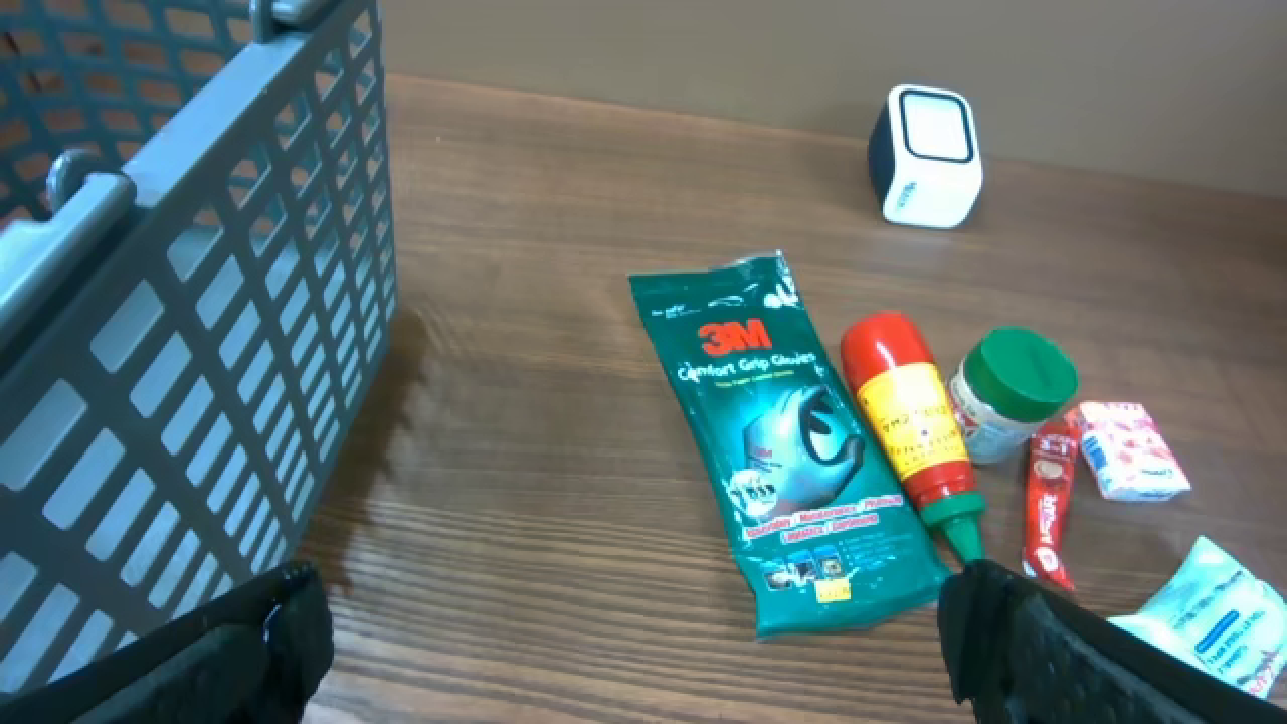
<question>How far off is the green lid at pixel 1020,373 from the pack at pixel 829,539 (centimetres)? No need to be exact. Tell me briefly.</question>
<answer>Around 17 cm, point to point.</answer>
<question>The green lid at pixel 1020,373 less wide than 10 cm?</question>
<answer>Yes</answer>
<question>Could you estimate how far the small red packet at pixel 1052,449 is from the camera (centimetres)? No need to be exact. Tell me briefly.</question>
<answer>About 48 cm from the camera.</answer>
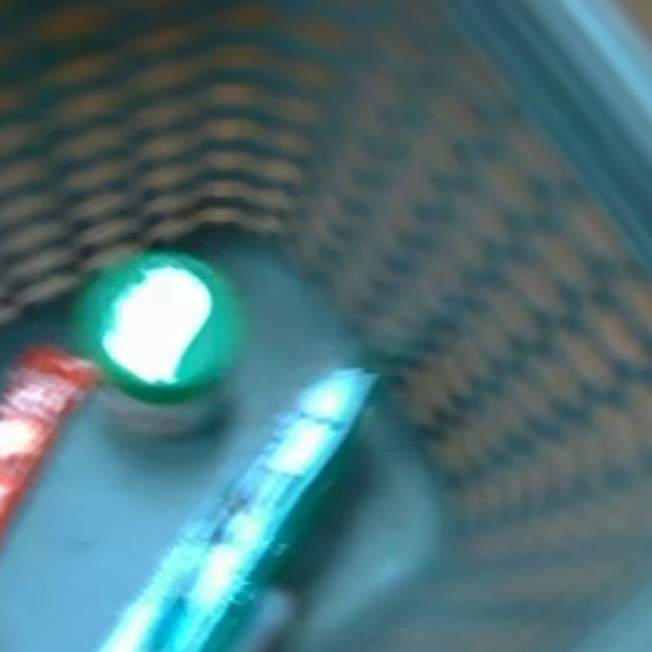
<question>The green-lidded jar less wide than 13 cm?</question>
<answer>Yes</answer>
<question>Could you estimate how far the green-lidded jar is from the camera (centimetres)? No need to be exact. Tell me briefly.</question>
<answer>About 38 cm from the camera.</answer>
